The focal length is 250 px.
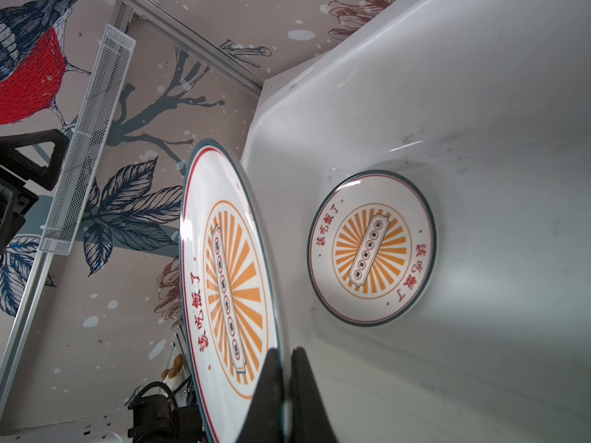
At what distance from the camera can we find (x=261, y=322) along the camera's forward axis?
0.122m

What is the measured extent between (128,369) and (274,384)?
2.935 feet

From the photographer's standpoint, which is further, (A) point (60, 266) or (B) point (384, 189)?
(A) point (60, 266)

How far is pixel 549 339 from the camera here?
0.637 ft

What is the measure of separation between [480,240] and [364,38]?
200 millimetres

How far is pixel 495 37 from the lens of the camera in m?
0.184

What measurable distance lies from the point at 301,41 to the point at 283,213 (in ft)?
1.276

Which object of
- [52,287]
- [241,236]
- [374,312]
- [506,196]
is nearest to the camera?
[241,236]

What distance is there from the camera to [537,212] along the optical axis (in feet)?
0.705

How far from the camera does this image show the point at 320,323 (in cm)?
35.6

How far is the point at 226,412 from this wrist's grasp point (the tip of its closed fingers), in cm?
9.5

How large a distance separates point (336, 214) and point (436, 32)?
0.215 meters

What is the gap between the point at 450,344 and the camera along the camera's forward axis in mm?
239

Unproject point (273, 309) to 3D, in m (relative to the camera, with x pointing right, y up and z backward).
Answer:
(-0.007, -0.027, -0.082)

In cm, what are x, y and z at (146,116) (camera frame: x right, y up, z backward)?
(-38.7, 25.4, -62.5)

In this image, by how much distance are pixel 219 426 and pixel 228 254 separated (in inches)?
4.15

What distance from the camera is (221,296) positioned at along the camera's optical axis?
0.523 feet

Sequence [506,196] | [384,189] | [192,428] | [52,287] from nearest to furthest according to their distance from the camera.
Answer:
1. [506,196]
2. [384,189]
3. [192,428]
4. [52,287]

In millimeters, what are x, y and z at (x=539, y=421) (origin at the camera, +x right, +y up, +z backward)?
(176, -136, -190)

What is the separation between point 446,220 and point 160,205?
68.5 centimetres

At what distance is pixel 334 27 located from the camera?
0.464 m

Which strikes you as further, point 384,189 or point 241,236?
point 384,189

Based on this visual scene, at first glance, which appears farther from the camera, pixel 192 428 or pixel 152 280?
pixel 152 280

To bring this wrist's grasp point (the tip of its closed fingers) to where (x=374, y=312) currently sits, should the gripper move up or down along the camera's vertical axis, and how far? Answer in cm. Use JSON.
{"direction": "down", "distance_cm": 4.4}

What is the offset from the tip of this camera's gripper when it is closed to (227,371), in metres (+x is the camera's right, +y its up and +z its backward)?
(-0.038, -0.039, -0.060)

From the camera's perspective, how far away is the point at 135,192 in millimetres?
647

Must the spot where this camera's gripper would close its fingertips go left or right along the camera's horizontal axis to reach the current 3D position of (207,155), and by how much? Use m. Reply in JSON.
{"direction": "left", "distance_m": 0.046}
